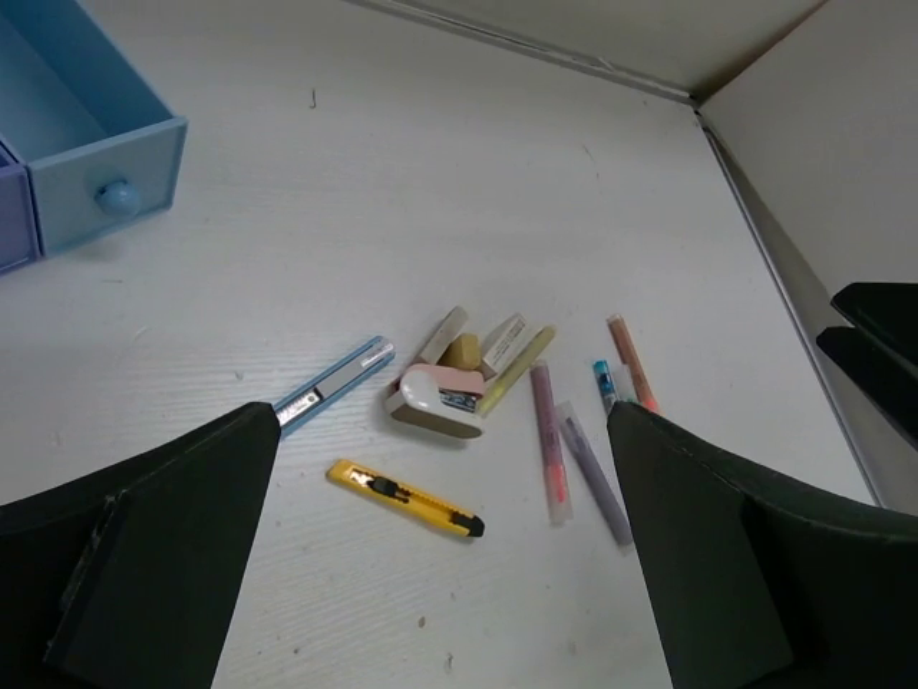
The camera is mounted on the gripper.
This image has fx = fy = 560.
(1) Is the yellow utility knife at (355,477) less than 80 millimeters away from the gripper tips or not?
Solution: no
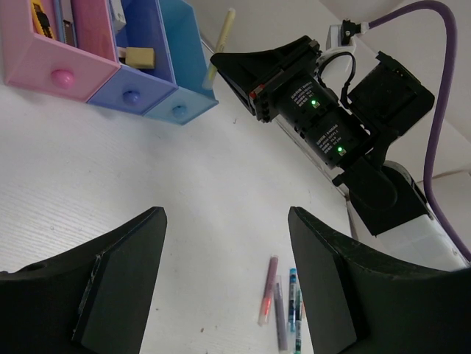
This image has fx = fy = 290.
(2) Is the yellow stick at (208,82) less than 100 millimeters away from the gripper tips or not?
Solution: no
